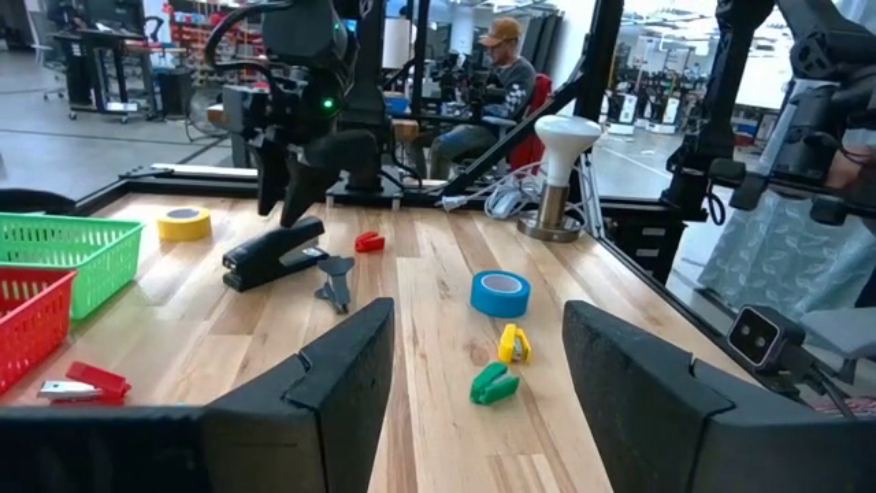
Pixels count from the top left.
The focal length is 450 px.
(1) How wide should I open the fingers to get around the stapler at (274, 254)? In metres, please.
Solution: 0.050 m
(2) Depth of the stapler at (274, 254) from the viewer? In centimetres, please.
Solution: 47.1 cm
